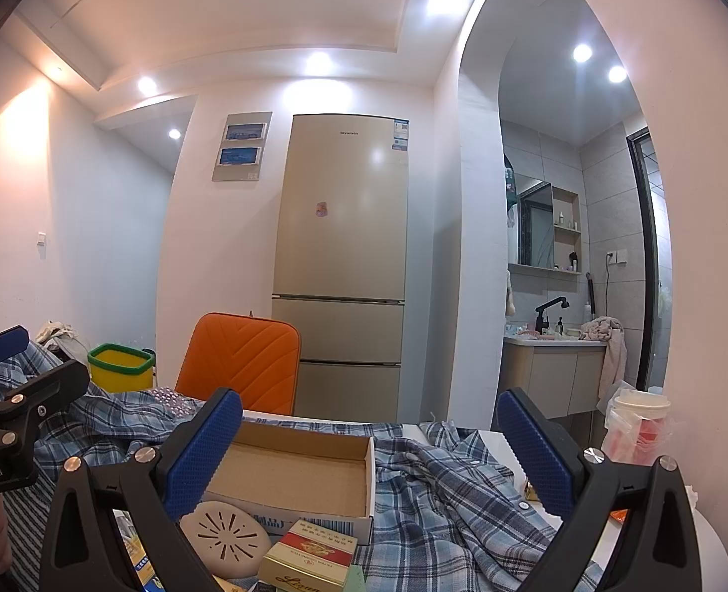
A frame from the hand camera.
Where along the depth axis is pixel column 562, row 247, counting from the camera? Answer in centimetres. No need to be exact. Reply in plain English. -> Along the camera's viewing axis, pixel column 562, row 247 is 178 centimetres out.
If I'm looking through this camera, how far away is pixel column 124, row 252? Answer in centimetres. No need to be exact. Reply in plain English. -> The range from the camera to pixel column 124, row 252 is 243 centimetres.
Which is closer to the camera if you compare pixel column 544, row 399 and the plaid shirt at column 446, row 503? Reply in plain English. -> Looking at pixel column 544, row 399 and the plaid shirt at column 446, row 503, the camera sits closer to the plaid shirt at column 446, row 503.
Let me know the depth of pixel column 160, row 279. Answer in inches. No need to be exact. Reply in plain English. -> Relative to the camera, pixel column 160, row 279 sits at a depth of 65 inches.
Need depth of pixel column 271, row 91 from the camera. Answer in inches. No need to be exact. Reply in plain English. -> Pixel column 271, row 91 has a depth from the camera of 68 inches.
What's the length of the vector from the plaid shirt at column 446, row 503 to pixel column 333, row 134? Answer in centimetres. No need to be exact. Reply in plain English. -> The vector from the plaid shirt at column 446, row 503 to pixel column 333, row 134 has a length of 135 centimetres.
